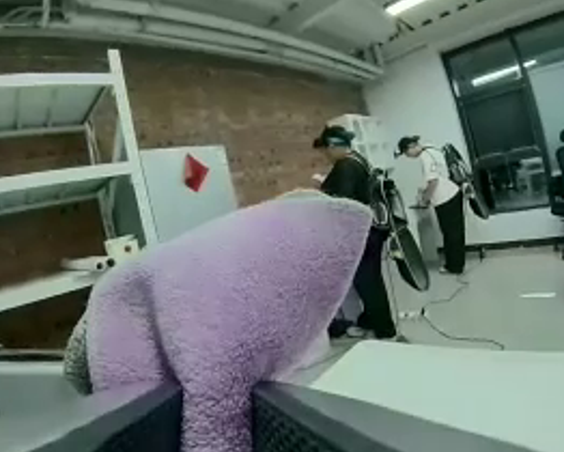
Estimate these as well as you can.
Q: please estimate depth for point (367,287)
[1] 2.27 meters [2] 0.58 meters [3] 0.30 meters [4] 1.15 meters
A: [1] 2.27 meters
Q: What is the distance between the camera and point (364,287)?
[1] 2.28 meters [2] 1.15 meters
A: [1] 2.28 meters
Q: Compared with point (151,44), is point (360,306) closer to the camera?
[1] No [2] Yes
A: [1] No
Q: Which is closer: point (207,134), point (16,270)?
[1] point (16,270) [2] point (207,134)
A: [1] point (16,270)
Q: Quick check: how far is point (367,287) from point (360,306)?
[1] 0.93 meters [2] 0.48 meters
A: [2] 0.48 meters
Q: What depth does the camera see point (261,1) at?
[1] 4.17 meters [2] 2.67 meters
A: [2] 2.67 meters
